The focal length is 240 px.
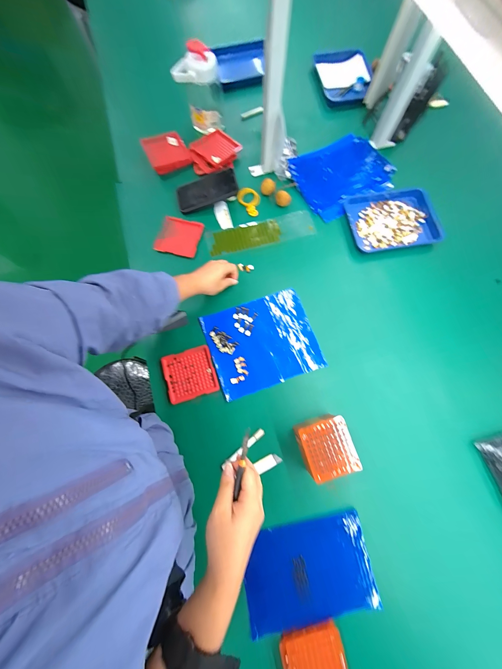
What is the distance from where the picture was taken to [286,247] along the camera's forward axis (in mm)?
601

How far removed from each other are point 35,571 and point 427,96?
1.03 meters

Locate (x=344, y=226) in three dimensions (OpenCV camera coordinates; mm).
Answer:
(237, -275, 612)

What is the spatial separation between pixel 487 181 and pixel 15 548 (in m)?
1.24

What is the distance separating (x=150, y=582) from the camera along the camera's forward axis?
8.08 inches

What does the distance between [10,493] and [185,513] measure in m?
0.29

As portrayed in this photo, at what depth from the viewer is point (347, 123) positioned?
0.71 metres

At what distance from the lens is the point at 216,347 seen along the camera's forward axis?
0.53m

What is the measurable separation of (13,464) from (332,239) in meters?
0.67

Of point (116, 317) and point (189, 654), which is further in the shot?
point (116, 317)

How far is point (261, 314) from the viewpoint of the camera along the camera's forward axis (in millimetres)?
550

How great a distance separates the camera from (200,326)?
53.5cm

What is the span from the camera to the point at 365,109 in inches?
27.60

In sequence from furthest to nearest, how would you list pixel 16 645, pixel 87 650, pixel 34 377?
pixel 34 377
pixel 87 650
pixel 16 645

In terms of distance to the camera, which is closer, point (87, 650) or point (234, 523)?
point (87, 650)

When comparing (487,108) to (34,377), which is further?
(487,108)

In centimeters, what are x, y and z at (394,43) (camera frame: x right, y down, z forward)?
(33.5, -68.0, 56.4)

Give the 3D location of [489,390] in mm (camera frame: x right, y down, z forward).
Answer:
(553, 131, 560)

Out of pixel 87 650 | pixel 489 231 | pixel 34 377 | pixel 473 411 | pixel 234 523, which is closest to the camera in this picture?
pixel 87 650

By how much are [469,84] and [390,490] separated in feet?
3.54

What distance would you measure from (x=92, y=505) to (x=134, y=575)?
0.222 ft

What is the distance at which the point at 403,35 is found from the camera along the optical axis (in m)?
0.54

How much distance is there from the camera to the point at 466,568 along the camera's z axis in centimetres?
43.3
